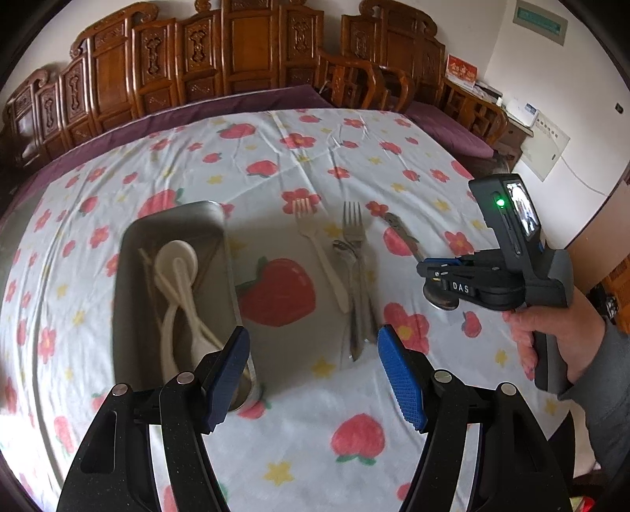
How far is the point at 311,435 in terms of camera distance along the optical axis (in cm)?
17.5

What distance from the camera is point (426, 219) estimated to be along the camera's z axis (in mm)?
336

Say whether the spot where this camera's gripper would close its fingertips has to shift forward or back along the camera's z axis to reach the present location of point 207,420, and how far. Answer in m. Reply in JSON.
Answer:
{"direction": "back", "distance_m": 0.067}

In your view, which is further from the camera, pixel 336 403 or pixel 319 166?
pixel 319 166

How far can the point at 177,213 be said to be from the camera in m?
0.233

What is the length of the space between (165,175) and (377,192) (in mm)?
358

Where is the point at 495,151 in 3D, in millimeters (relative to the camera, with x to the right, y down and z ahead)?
(1132, -729, 1066)

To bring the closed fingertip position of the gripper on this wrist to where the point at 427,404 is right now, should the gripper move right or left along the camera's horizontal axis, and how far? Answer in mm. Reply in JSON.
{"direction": "right", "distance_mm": 39}

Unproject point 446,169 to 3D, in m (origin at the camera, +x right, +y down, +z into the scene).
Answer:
(0.288, -0.214, 0.441)

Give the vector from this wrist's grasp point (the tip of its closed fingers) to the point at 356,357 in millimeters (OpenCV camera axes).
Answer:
(41, 51, 88)

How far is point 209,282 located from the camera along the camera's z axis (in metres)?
0.244

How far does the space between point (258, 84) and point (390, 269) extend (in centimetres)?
112.2

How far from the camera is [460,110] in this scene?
0.997 m

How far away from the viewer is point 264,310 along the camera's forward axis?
0.770ft

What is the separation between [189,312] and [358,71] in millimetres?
908

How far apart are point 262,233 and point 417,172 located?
0.321 metres

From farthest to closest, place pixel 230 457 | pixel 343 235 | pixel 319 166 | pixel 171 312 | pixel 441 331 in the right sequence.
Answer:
pixel 319 166
pixel 343 235
pixel 441 331
pixel 171 312
pixel 230 457

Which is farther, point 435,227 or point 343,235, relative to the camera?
point 435,227

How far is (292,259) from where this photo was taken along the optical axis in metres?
0.272

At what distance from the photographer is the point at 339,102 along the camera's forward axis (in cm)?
81.2

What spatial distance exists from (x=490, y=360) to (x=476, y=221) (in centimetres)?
24.7

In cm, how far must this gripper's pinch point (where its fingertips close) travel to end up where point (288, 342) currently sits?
9.9

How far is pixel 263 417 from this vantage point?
17.9 centimetres

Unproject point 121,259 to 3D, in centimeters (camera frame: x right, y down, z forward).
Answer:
(-19.6, -0.9, 18.9)

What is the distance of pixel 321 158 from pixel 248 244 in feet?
0.708

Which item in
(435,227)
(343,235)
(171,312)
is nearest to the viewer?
(171,312)

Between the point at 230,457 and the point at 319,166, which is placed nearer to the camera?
the point at 230,457
